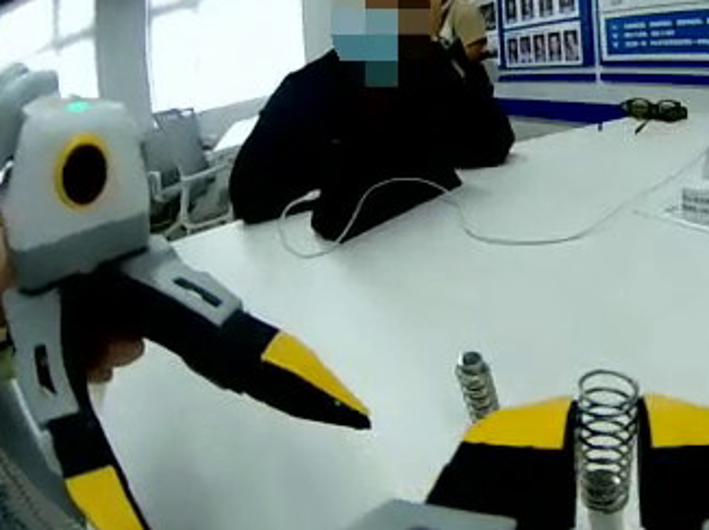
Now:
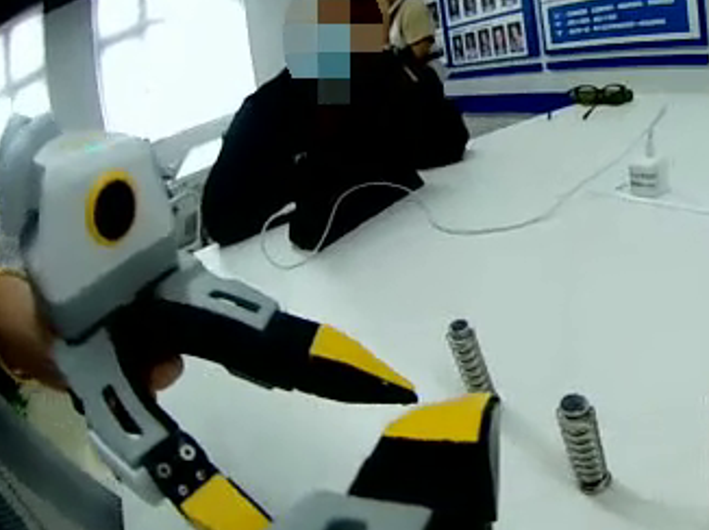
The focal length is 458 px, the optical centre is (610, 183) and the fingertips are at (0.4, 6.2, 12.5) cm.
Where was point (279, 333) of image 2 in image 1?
[236, 333]
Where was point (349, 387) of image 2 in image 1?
[299, 400]
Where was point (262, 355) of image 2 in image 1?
[216, 352]
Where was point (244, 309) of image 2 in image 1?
[206, 302]
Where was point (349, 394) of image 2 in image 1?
[299, 407]
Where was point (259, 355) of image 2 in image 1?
[214, 351]
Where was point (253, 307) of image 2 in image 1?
[215, 301]
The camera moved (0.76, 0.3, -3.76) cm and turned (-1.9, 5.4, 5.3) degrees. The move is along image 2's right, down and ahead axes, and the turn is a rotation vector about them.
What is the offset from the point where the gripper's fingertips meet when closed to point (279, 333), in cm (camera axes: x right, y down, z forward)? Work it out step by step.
In image 1: (236, 333)
Lens distortion: too large to triangulate
Estimated depth ~ 14.0 cm
Right of the camera ~ -13.2 cm
Down from the camera ~ 6.0 cm
Offset = (right, down, depth) - fingertips = (-13.2, 6.0, 14.0) - (0.4, 6.2, 12.5) = (-13.6, -0.2, 1.5) cm
Between the fingers? no
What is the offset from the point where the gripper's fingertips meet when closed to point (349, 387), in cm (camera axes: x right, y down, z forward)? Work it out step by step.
In image 1: (299, 400)
Lens distortion: too large to triangulate
Estimated depth ~ 14.6 cm
Right of the camera ~ -10.3 cm
Down from the camera ~ 8.1 cm
Offset = (right, down, depth) - fingertips = (-10.3, 8.1, 14.6) - (0.4, 6.2, 12.5) = (-10.7, 1.9, 2.1) cm
Between the fingers? no
